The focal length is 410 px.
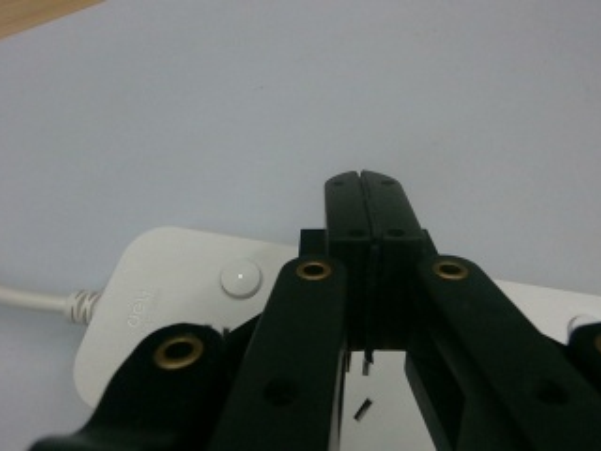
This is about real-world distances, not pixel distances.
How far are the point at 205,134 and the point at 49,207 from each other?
0.084 meters

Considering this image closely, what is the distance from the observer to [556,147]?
221 millimetres

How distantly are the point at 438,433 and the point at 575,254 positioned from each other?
0.532 ft

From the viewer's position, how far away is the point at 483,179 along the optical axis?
210mm

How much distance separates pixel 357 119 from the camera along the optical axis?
0.764ft

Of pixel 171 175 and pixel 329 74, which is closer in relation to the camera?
pixel 171 175

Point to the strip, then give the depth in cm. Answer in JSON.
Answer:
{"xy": [168, 282], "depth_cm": 15.1}

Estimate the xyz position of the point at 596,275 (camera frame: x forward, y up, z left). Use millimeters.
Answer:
(180, -23, -139)

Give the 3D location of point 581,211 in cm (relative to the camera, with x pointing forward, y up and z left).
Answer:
(19.8, 0.7, -14.5)

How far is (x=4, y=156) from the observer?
0.727 feet

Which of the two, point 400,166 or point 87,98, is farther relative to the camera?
point 87,98

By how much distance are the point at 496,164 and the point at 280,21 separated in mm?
175

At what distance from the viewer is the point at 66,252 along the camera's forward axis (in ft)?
0.631

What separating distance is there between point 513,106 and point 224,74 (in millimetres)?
178

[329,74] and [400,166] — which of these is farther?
[329,74]

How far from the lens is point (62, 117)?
23.6 cm

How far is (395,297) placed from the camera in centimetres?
7.9

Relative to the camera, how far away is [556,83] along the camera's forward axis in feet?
0.816
